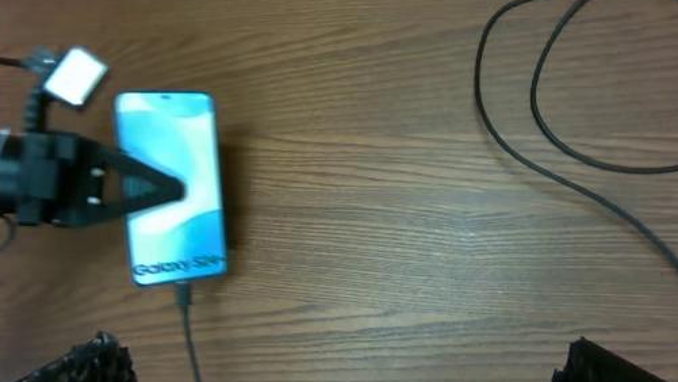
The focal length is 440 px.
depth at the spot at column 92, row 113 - 51.4 centimeters
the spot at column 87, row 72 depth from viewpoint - 33.5 centimeters
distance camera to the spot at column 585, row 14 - 41.5 centimeters
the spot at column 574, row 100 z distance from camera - 39.8 centimeters
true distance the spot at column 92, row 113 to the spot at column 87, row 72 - 20.3 centimeters
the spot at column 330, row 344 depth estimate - 39.3 centimeters
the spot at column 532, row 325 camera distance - 36.2 centimeters
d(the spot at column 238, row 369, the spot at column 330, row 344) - 9.0 centimeters
